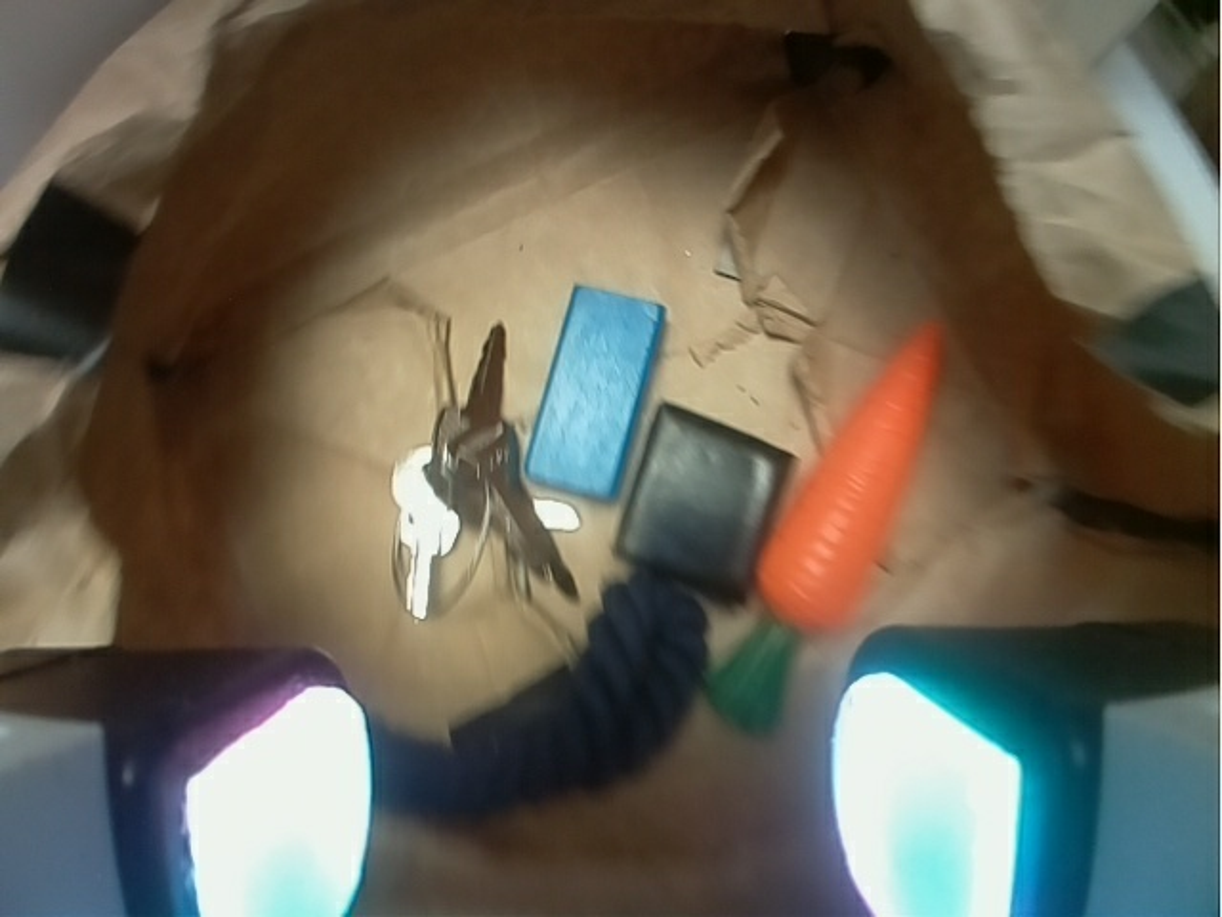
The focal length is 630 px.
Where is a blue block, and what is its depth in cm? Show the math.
Position in the image: (604, 358)
Edges: (568, 490), (622, 297)
Span in the image = √((622 - 568)² + (490 - 297)²) = 200 px
True span ≈ 5.9 cm
Distance from the camera = focal length · true span / span in the image = 630 · 5.9 / 200 = 18.6 cm
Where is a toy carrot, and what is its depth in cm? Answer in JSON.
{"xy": [825, 545], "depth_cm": 16.8}
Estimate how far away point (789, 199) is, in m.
0.194
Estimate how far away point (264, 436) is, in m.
0.199
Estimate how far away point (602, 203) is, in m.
0.199
